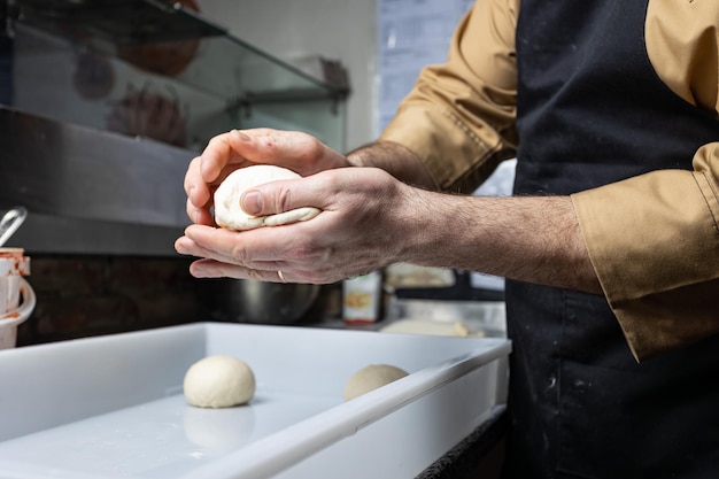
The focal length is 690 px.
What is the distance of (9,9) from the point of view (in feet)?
4.56

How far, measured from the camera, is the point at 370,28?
2.72 meters

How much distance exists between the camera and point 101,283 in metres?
1.57

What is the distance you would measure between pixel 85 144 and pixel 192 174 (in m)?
0.50

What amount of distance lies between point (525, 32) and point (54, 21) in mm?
1095

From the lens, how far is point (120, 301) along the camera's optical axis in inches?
64.0

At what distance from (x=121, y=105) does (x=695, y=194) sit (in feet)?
5.36

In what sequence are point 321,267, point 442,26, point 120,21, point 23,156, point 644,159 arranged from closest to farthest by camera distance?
point 321,267, point 644,159, point 23,156, point 120,21, point 442,26

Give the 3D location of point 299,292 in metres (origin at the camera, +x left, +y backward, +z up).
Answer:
(0.17, -1.89, -0.15)

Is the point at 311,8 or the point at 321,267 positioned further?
the point at 311,8

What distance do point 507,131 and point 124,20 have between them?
101cm

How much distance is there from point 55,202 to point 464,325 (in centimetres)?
113

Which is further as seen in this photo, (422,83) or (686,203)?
(422,83)

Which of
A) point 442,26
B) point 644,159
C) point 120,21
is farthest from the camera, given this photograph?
point 442,26

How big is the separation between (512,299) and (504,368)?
12 cm

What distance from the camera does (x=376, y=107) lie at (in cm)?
271

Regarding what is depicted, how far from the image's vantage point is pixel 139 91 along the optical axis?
203cm

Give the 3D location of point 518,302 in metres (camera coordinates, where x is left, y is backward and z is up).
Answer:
(-0.26, -1.12, -0.10)

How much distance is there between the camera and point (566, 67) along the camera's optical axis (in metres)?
1.06

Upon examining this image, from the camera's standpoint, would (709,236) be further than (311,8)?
No

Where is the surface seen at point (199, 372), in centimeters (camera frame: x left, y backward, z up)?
(24, -104, -20)

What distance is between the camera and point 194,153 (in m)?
1.58

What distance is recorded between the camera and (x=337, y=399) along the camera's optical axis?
1.11 meters
